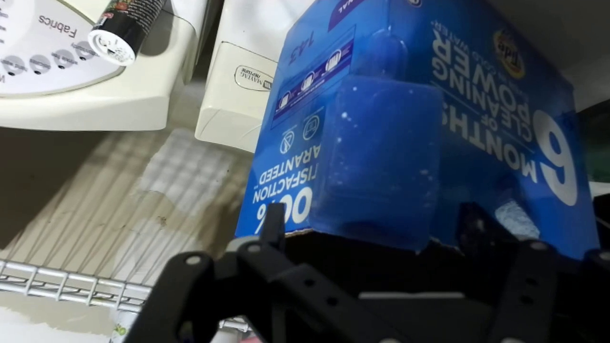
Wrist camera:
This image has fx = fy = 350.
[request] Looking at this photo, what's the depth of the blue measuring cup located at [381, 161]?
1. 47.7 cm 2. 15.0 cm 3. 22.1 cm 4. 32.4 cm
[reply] 2
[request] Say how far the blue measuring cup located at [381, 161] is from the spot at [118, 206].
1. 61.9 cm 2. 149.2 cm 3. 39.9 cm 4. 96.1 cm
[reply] 1
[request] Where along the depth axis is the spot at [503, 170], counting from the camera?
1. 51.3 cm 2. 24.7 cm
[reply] 2
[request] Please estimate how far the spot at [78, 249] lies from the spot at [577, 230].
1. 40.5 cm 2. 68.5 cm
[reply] 2
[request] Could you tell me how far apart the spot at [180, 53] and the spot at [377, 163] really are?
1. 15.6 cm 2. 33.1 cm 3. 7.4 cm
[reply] 2
